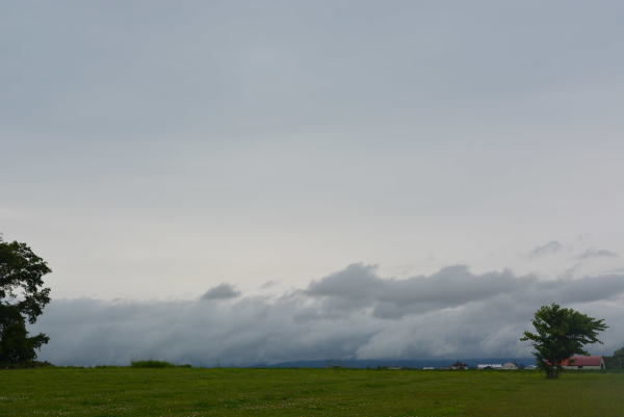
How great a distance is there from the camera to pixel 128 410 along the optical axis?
97.1ft

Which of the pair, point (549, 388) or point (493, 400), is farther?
point (549, 388)

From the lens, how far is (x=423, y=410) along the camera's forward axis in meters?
31.7

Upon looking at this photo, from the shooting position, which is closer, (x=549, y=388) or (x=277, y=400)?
(x=277, y=400)

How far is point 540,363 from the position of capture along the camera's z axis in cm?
7012

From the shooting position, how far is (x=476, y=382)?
5988cm

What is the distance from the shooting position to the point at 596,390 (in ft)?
152

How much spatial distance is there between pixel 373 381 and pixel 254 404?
24489mm

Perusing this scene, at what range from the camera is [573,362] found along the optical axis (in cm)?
7169

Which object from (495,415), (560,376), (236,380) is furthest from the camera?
(560,376)

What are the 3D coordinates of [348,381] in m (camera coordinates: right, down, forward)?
(3.54, 16.53, 56.47)

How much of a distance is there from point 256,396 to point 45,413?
14.3 meters

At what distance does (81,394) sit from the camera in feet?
124

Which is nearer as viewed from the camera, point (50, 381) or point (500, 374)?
point (50, 381)

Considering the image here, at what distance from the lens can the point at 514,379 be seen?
222 ft

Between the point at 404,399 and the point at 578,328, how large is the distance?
1533 inches

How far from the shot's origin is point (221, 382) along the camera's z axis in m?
50.3

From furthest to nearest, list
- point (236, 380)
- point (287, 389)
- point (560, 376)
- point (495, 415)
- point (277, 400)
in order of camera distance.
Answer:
point (560, 376) > point (236, 380) > point (287, 389) > point (277, 400) > point (495, 415)

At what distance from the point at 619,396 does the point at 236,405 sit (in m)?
25.2

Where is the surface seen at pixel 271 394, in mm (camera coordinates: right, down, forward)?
(-2752, 12796, 40531)

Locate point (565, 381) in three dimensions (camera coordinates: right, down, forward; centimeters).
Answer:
(2716, 1852, 6325)

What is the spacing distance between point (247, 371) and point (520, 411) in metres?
42.0

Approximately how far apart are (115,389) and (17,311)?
4310 centimetres
